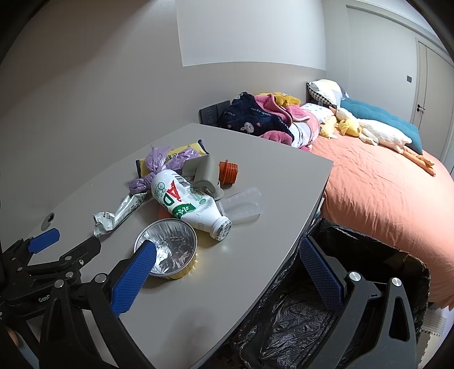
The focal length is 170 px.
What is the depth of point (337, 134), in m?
1.092
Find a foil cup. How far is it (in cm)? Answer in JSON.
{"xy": [174, 237], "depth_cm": 22.1}
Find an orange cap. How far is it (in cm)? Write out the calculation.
Location: (227, 169)
Opposite edges: (228, 162), (228, 184)
Span in pixels = 184 − 162 = 22 px
Actual span ≈ 3.7 cm
Distance = focal length × actual span ÷ span in pixels = 170 × 3.7 ÷ 22 = 28.6 cm
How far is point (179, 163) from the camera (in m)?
0.304
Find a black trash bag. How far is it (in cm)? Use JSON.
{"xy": [289, 322], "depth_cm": 33.4}
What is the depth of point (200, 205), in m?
0.235
